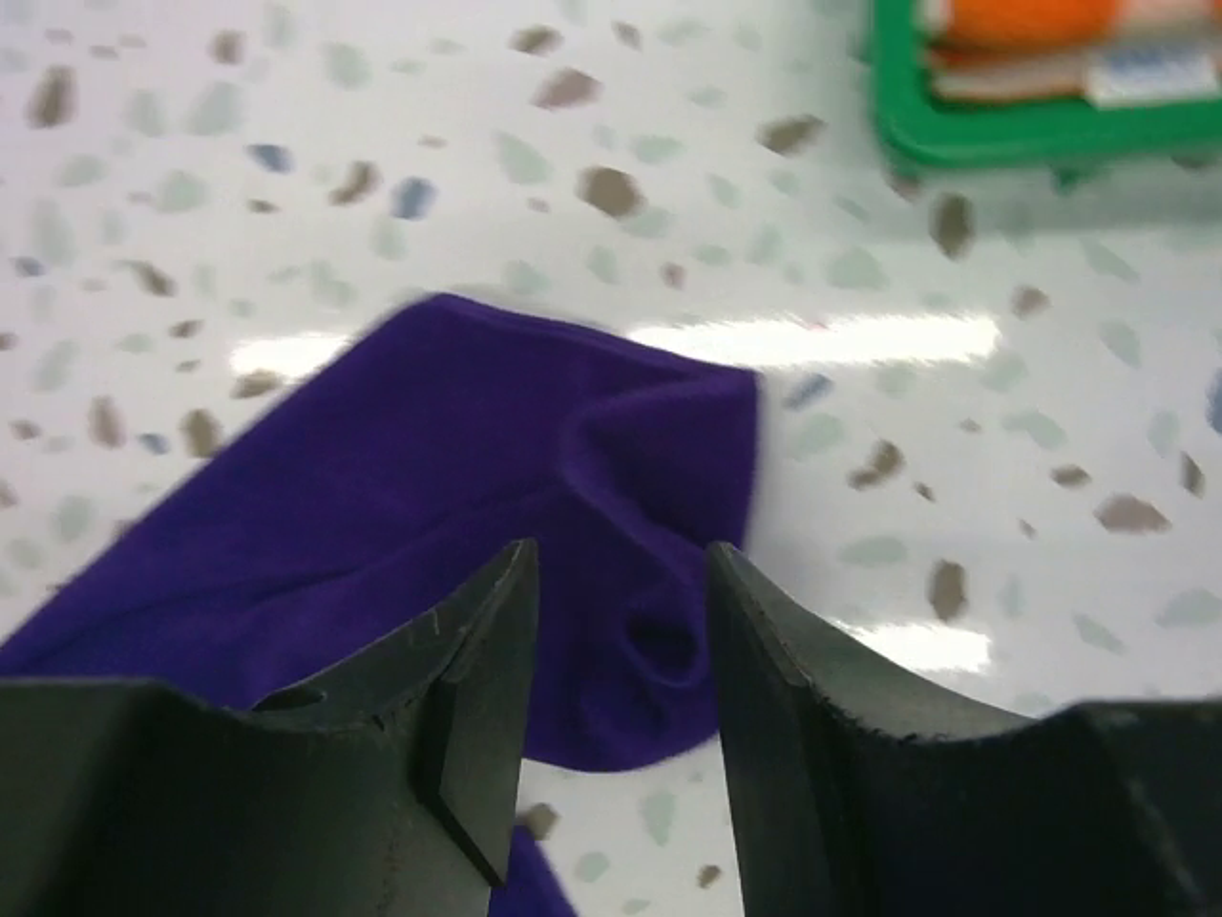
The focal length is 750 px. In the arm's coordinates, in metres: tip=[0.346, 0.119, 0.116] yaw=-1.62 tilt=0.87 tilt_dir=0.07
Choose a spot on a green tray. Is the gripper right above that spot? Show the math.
Green tray: at (991, 134)
Where the gripper would land: (667, 518)
Offset right in the picture ~ 0.084 m
Offset up in the picture ~ 0.098 m
Picture right, in the arm's axes = (cos(yaw), sin(yaw)) = (cos(-1.62), sin(-1.62)) = (-0.049, -0.999)
Picture up, in the arm's axes = (-sin(yaw), cos(yaw)) = (0.999, -0.049)
Move = offset right * picture right + offset up * picture up = 0.084 * (-0.049, -0.999) + 0.098 * (0.999, -0.049) = (0.094, -0.089) m
Target = tip + move = (0.346, 0.119) + (0.094, -0.089) = (0.440, 0.030) m
Distance to move = sqrt(0.094**2 + (-0.089)**2) = 0.129 m
Lined up (within 0.02 m)? 0.129 >= 0.02, so no
